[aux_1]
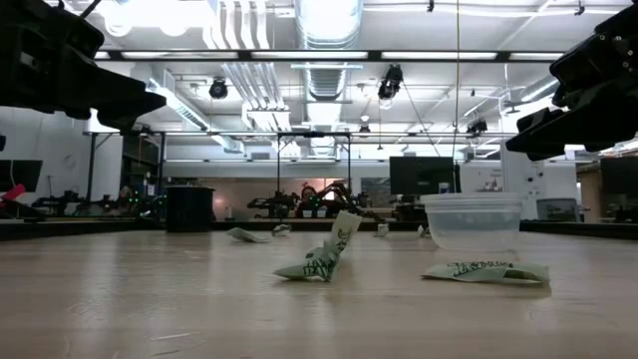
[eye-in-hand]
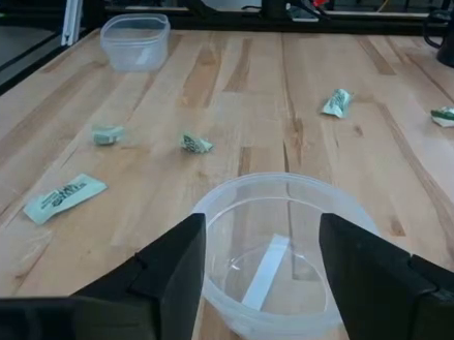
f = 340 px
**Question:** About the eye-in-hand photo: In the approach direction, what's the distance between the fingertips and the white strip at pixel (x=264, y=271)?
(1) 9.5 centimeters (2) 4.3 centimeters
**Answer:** (1) 9.5 centimeters

